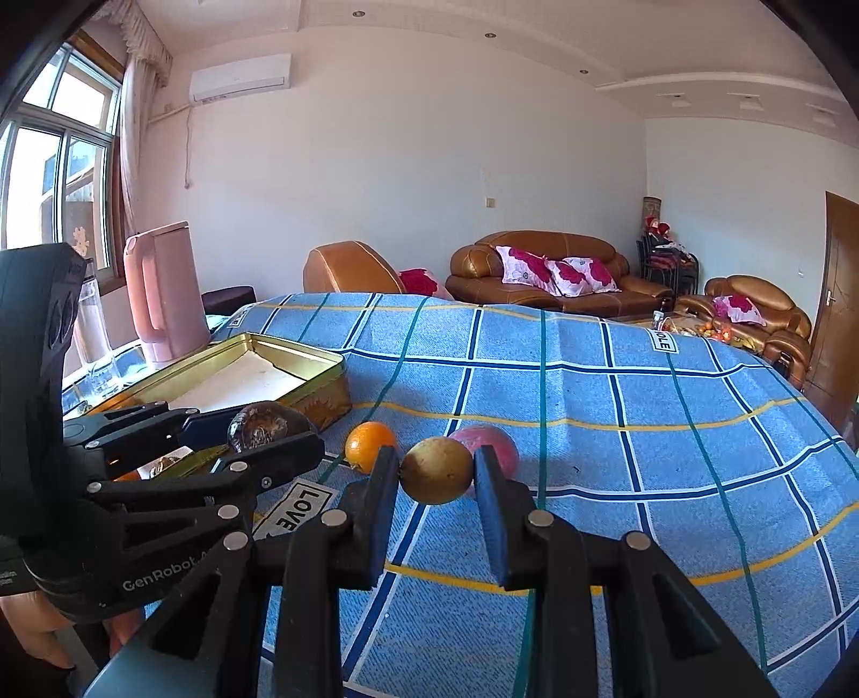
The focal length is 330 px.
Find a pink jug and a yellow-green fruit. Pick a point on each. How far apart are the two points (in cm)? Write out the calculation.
Pink jug: pixel (168, 313), depth ≈ 38.2 cm
Yellow-green fruit: pixel (436, 471), depth ≈ 11.2 cm
Difference in the image plane ≈ 42.9 cm
Depth difference = 38.2 - 11.2 = 27.0 cm
Straight-line distance = √(difference in the image plane² + depth difference²) = √(42.9² + 27.0²) = 50.7 cm
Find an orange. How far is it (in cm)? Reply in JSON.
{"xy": [368, 437], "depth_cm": 22.6}
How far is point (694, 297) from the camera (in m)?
2.36
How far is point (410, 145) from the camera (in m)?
2.17
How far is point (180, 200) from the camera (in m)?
1.65
